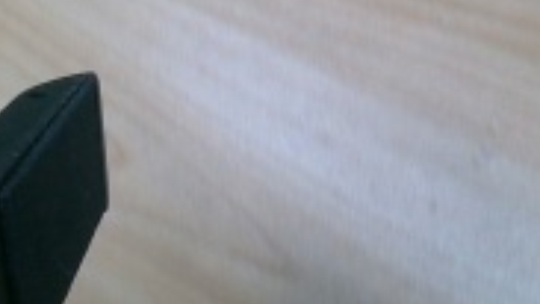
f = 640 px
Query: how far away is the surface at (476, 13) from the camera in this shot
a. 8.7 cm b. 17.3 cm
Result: b
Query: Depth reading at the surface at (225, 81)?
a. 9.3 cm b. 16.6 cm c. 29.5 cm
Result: b
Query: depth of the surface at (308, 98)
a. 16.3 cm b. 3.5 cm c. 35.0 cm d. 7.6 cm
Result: a
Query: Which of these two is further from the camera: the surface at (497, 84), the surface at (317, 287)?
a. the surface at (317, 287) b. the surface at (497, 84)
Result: b
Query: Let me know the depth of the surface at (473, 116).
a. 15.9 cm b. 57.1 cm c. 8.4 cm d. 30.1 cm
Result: a
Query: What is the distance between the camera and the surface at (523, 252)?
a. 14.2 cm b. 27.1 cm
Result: a
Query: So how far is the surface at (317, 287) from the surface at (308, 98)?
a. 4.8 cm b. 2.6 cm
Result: a
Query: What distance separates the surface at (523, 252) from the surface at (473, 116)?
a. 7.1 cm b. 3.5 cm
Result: b
